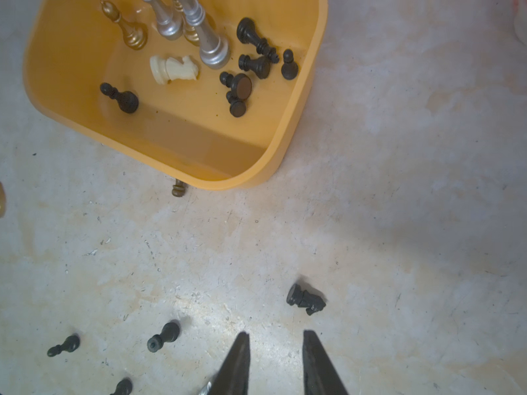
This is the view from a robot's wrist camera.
required lateral move for the black pawn at (125, 97): left
gripper approach distance the black pawn at (125, 97): 7.4 inches
required vertical fingertip shift to the black pawn at (125, 97), wrist frame: 3.1 inches up
